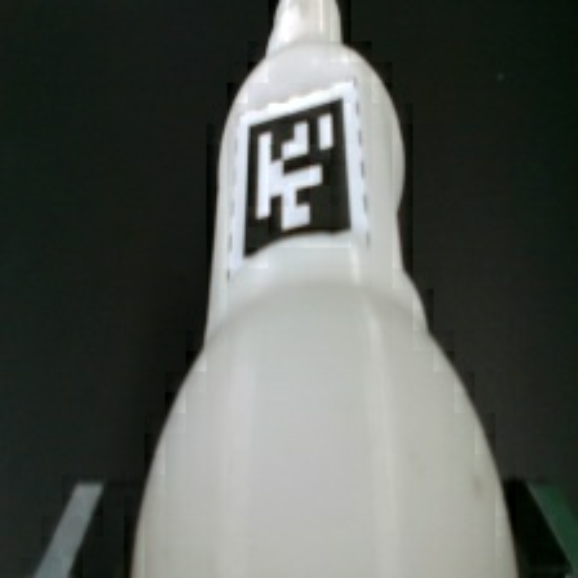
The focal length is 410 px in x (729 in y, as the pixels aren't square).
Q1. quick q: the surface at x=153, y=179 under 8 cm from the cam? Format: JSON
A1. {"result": false}

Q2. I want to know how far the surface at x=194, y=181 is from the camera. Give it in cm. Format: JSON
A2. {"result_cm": 13.6}

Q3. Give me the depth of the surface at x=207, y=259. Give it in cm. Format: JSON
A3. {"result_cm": 13.0}

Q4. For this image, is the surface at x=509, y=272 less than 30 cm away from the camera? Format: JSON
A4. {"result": true}

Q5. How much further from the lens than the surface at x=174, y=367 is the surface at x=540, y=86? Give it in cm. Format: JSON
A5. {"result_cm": 3.2}

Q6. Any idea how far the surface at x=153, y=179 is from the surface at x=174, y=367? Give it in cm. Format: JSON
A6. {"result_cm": 3.8}

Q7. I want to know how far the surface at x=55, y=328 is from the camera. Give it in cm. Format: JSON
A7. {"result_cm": 12.2}

